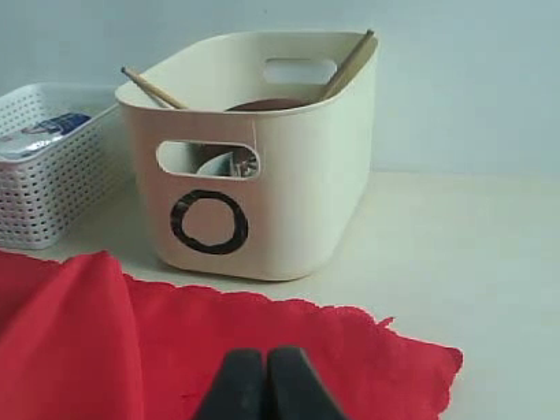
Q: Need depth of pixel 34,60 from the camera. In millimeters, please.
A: 728 millimeters or so.
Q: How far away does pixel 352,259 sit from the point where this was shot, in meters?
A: About 0.527 meters.
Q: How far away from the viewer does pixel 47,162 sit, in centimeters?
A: 55.6 centimeters or so.
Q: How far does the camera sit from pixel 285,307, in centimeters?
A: Looks like 44.0 centimeters.
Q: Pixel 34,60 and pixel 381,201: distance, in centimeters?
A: About 40.7 centimeters apart.
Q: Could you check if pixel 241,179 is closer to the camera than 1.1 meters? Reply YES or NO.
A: YES.
